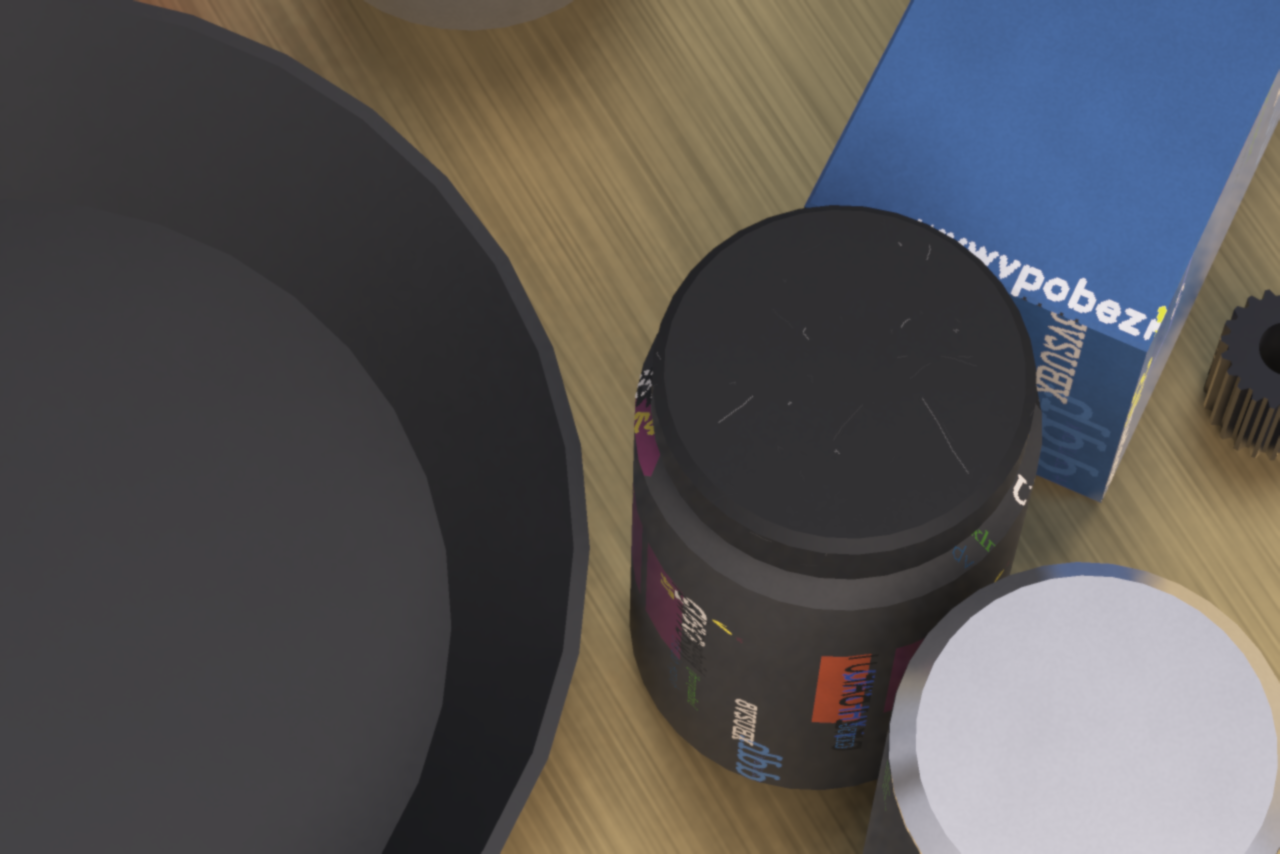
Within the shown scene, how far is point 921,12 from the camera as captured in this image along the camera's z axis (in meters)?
0.731

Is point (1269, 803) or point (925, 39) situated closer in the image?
point (1269, 803)

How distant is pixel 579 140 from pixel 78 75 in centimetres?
10.4

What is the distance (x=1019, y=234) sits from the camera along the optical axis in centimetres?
71.2

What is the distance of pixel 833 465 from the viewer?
0.641 meters

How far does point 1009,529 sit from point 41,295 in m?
0.225

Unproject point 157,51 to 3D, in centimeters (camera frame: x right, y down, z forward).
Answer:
(-9.5, -7.4, 76.4)

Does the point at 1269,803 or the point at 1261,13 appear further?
the point at 1261,13

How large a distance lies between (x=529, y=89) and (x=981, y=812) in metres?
0.245

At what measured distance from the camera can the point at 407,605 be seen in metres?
0.754

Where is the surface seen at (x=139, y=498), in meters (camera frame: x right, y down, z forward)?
(-0.099, 0.014, 0.762)

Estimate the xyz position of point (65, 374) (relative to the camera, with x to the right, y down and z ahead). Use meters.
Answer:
(-0.115, -0.010, 0.773)

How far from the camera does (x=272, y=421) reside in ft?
2.524

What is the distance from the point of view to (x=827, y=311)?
652mm

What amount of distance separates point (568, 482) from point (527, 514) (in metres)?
0.016

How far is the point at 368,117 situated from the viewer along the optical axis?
0.751 meters

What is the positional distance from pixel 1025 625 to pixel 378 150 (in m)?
0.189

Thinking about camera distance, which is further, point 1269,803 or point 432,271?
point 432,271

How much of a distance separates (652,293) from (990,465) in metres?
0.159

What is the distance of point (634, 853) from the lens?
738 mm

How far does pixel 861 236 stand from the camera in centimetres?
65.8
